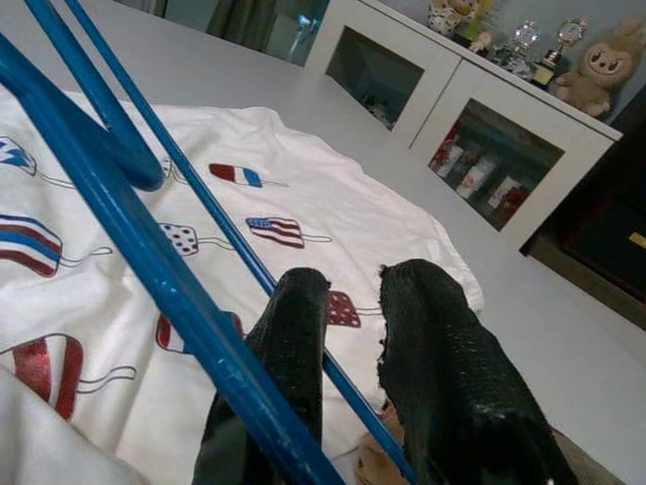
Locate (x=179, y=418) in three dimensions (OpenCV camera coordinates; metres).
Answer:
(-0.066, 0.083, 0.186)

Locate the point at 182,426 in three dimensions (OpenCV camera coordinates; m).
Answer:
(-0.064, 0.085, 0.184)

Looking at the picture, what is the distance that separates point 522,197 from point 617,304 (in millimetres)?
336

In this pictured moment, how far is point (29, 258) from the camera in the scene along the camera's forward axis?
0.699 feet

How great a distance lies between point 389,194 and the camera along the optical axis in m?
0.512

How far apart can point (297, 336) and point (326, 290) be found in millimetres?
30

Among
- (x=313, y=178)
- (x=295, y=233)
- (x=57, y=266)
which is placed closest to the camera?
(x=57, y=266)

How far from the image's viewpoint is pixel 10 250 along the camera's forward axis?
211 millimetres

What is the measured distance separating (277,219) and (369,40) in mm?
873

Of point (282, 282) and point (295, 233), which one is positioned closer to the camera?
point (282, 282)

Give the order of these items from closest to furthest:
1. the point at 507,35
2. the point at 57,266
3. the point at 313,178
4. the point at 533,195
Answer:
the point at 57,266, the point at 313,178, the point at 533,195, the point at 507,35

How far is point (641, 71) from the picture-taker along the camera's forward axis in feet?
3.618

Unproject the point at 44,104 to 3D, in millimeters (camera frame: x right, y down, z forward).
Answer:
(-39, -19, 57)

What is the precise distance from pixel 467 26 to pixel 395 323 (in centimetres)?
139.4

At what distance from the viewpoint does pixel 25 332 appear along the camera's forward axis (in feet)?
0.587

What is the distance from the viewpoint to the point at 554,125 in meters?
0.915

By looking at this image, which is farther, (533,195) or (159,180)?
(533,195)

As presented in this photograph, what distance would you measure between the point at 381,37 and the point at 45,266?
100.6cm

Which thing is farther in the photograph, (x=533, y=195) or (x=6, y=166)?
(x=533, y=195)

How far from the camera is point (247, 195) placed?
0.372m

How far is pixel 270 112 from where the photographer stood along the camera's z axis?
541 millimetres

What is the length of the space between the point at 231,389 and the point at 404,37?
109.8 centimetres

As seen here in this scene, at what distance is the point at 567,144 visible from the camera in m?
0.915
